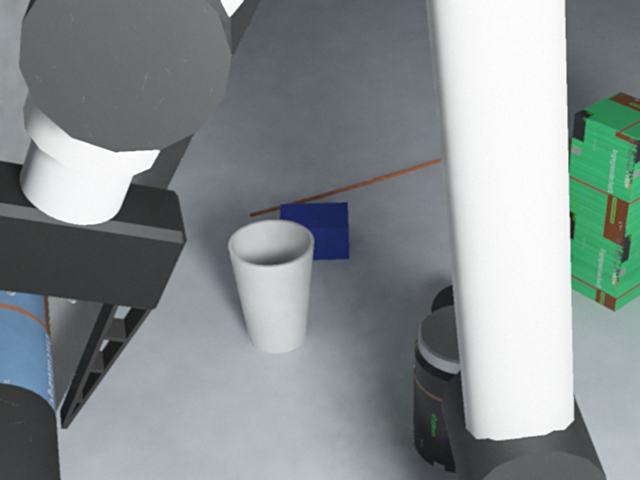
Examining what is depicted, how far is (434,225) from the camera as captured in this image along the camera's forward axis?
1331mm

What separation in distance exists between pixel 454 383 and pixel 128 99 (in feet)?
1.21

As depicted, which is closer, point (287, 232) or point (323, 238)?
point (287, 232)

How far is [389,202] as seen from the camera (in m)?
1.38

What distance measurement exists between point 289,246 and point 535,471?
490 millimetres

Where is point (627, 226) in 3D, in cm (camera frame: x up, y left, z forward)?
(1.3, -30.4, 112.4)

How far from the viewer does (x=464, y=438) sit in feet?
2.44

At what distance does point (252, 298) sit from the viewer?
1105mm

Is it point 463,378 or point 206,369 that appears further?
point 206,369

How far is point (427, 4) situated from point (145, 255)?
0.20 metres

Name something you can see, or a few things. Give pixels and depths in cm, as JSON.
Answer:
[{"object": "block", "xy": [322, 227], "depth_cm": 125.8}]

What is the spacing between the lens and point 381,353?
113.9 centimetres

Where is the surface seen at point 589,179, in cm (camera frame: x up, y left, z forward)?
(6.0, -26.9, 113.6)

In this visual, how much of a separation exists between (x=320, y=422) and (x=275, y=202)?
0.40 meters

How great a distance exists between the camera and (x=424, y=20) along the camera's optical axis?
72.41 inches

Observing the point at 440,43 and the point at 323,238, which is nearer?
the point at 440,43

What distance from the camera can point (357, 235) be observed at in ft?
4.33

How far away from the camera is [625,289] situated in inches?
46.29
